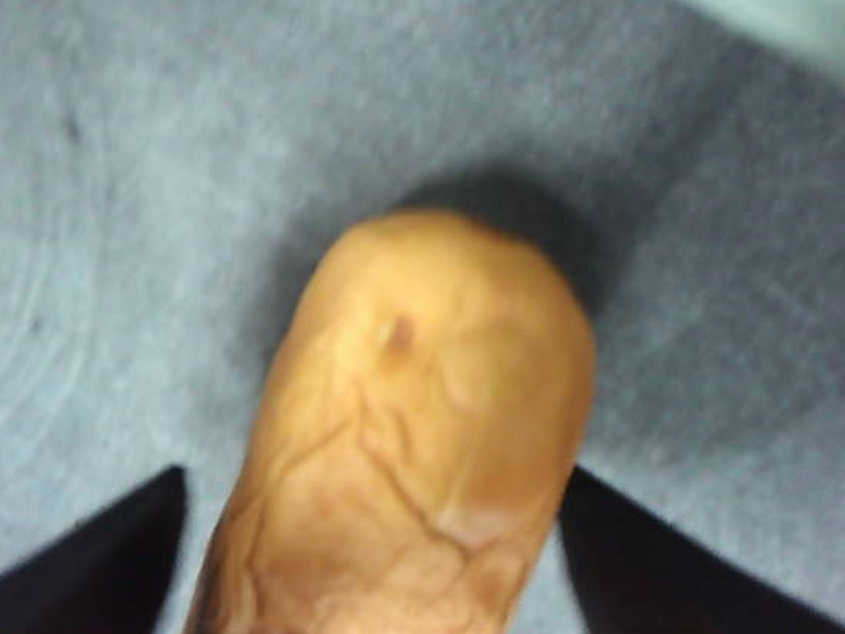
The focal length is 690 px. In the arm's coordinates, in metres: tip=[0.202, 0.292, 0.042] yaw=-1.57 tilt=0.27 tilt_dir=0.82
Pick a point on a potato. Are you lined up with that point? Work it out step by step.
Potato: at (402, 491)
Going straight down, the gripper lands at: (373, 485)
Error right in the picture ≈ 0.008 m
Error up in the picture ≈ 0.011 m
Picture right, in the arm's axes = (cos(yaw), sin(yaw)) = (cos(-1.57), sin(-1.57)) = (0.001, -1.000)
Picture up, in the arm's axes = (-sin(yaw), cos(yaw)) = (1.000, 0.001)
Move = error right * picture right + error up * picture up = 0.008 * (0.001, -1.000) + 0.011 * (1.000, 0.001) = (0.011, -0.008) m
New position = tip + move = (0.202, 0.292) + (0.011, -0.008) = (0.213, 0.284) m
Distance to move = sqrt(0.011^2 + (-0.008)^2) = 0.014 m
Lined up (within 0.02 m)? 0.014 < 0.02, so yes
